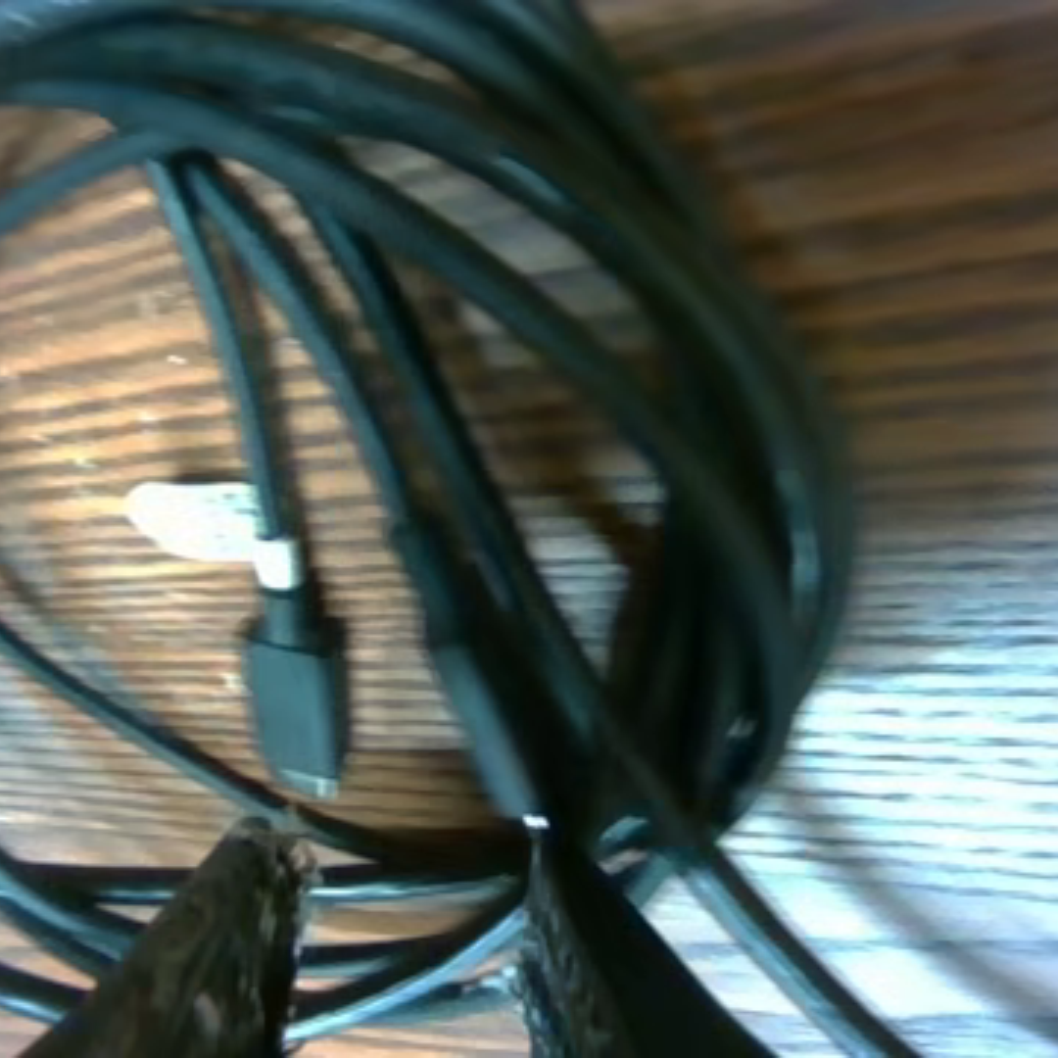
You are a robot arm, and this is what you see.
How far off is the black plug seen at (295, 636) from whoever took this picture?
around 11.4cm
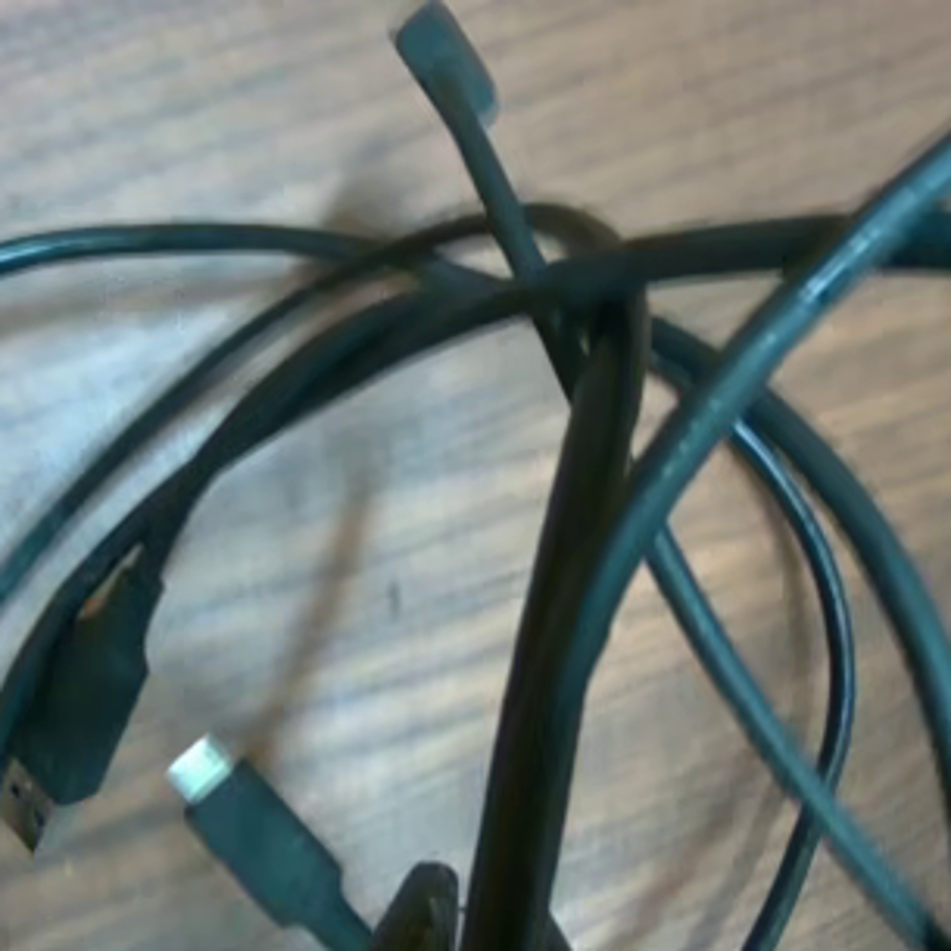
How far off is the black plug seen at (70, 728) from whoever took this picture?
around 16.3cm
